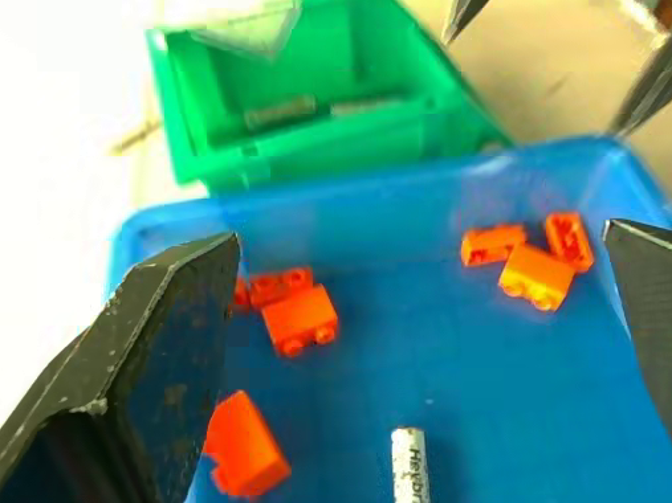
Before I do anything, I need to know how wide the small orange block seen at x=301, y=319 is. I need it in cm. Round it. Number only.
3
